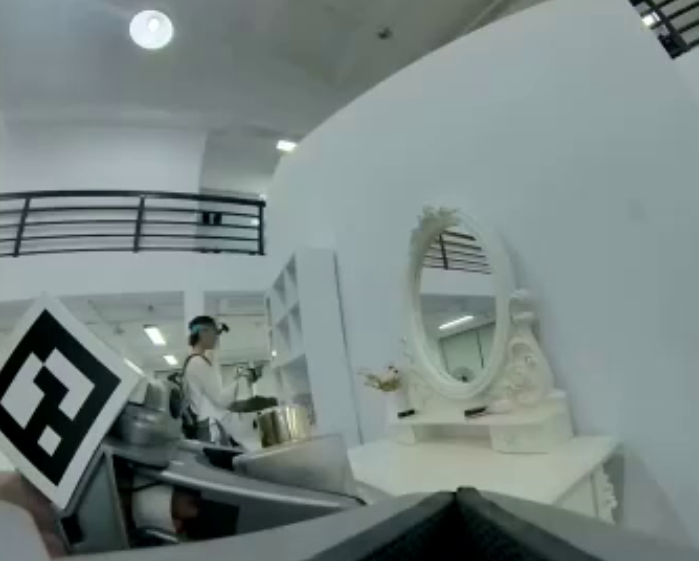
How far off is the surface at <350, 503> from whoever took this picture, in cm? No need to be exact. 13 cm
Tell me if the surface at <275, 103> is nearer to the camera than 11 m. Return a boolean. true
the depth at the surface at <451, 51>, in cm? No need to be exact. 126 cm
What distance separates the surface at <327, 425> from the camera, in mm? 1705 mm
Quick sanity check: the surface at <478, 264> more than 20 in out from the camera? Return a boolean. true
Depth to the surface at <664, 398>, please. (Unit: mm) 431 mm
